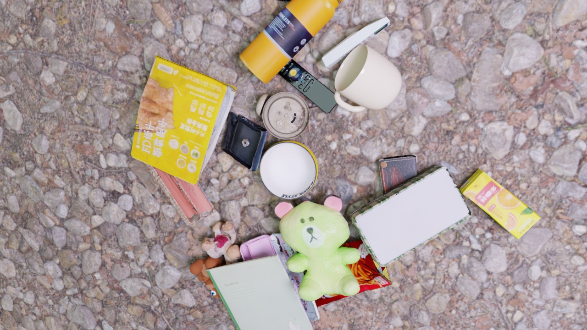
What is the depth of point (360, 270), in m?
0.87
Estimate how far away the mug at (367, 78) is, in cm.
77.4
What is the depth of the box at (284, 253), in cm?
91.5
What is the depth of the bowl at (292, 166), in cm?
85.5
